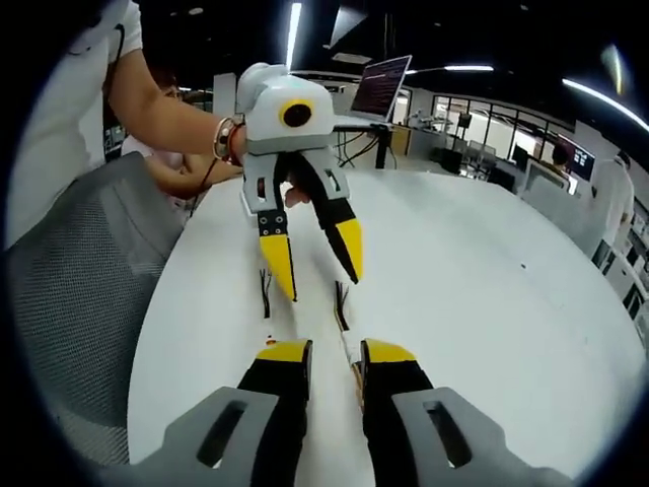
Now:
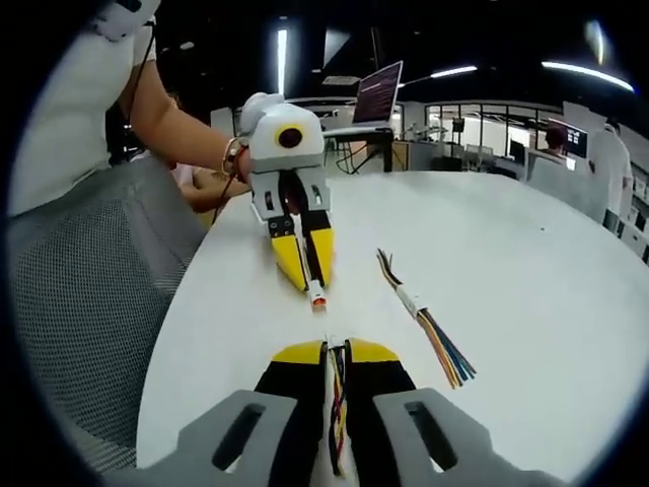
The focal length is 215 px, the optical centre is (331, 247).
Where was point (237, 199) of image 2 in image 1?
[219, 187]
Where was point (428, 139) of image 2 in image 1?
[432, 128]
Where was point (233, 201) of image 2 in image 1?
[215, 189]
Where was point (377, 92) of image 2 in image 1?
[380, 83]
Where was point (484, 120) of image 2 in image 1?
[491, 119]
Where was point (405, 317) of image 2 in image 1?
[343, 362]
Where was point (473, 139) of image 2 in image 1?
[477, 136]
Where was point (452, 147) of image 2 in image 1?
[455, 141]
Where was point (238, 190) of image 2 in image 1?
[220, 177]
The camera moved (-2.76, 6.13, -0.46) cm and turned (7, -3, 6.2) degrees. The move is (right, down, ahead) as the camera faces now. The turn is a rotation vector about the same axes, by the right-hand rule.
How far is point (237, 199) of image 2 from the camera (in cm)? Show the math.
In image 1: (219, 187)
Lens distortion: too large to triangulate
Depth by eye ≈ 49.7 cm
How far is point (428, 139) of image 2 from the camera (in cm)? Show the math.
In image 1: (432, 128)
Lens distortion: too large to triangulate
Depth by eye ≈ 465.0 cm
